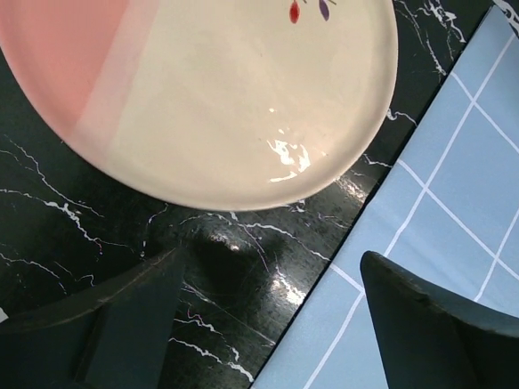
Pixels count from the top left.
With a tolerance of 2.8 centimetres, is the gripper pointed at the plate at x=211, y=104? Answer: no
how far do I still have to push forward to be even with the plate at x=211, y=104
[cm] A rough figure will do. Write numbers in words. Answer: eight centimetres
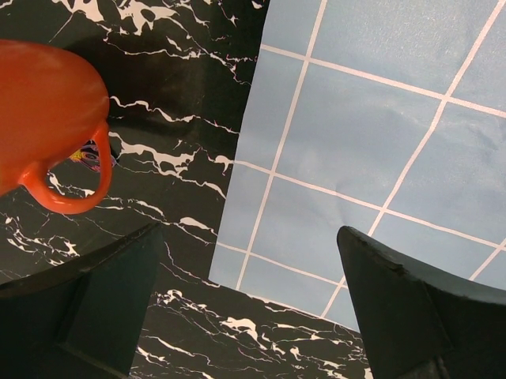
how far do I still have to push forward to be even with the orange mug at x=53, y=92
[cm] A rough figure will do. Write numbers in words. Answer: eight centimetres
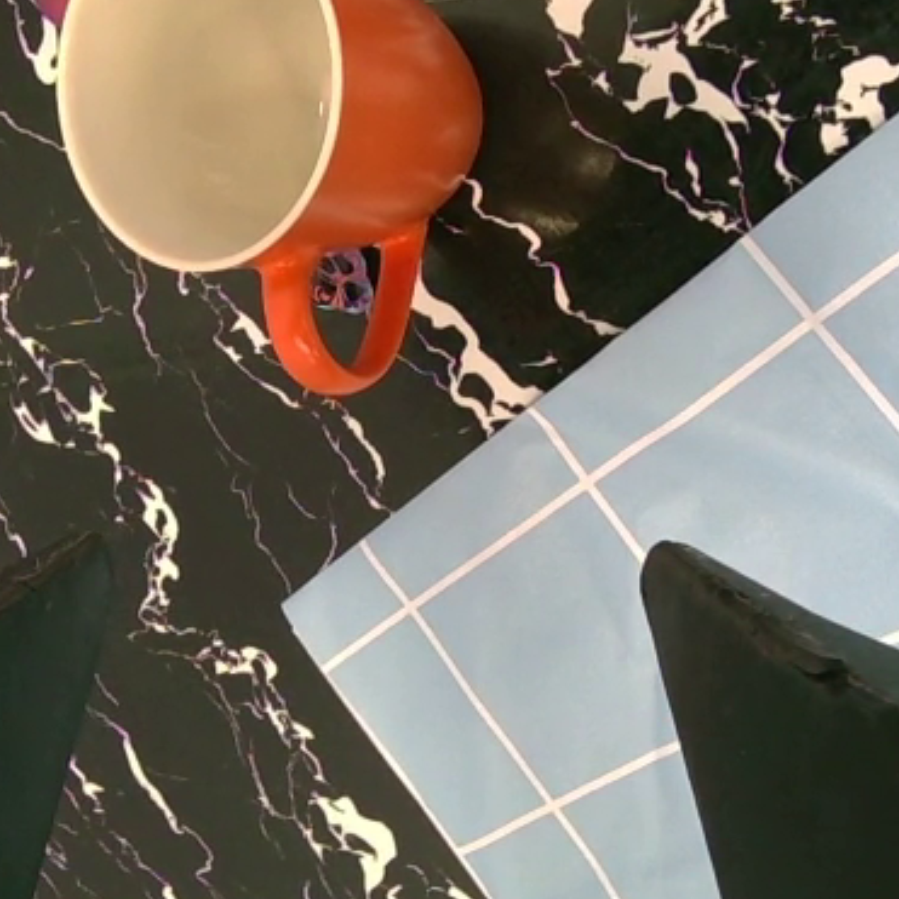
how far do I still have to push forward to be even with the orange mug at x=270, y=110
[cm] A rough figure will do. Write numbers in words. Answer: eighteen centimetres
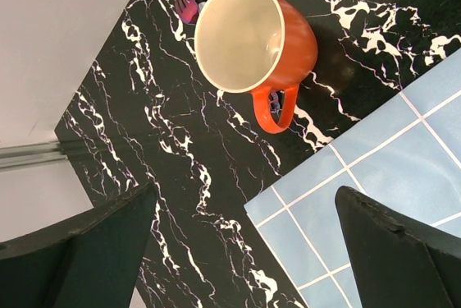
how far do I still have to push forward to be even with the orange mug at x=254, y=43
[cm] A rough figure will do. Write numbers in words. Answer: twenty-one centimetres
